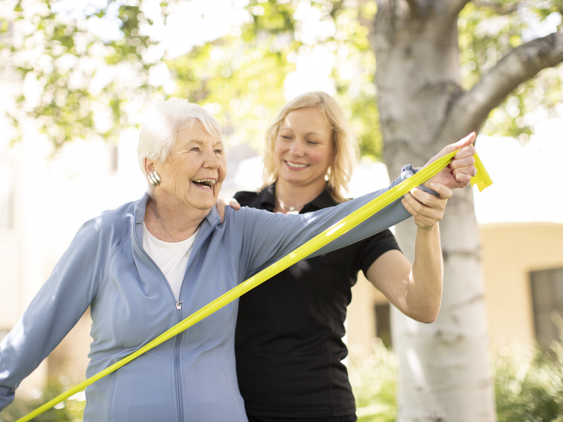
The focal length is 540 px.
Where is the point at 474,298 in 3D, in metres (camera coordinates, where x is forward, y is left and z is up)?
(3.65, -1.32, -0.60)

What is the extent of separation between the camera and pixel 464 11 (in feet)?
22.6

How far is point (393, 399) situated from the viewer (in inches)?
264

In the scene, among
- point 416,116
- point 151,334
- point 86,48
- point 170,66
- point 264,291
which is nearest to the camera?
point 151,334

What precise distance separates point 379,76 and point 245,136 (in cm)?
481

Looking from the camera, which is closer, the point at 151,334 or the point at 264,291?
the point at 151,334

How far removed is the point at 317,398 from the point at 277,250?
2.00 feet

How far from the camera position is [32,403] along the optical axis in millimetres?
8772

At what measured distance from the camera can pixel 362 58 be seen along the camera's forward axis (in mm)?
8032

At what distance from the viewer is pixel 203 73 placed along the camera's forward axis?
7109 mm

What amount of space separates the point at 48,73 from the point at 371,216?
13.1 feet

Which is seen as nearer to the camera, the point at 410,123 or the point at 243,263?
the point at 243,263

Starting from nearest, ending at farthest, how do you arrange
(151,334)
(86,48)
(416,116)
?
(151,334)
(416,116)
(86,48)

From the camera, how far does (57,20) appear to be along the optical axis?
4.60 m

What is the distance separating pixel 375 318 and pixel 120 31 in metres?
11.5

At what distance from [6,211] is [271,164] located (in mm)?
11987

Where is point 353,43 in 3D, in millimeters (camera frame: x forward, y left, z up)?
(7091, -945, 2206)

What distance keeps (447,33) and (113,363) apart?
3.21 metres

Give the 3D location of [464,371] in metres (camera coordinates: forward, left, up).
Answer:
(3.49, -1.19, -1.05)

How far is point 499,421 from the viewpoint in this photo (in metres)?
5.19

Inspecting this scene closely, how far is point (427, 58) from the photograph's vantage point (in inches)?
152

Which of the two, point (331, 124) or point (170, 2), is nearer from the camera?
point (331, 124)

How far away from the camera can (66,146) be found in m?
11.3
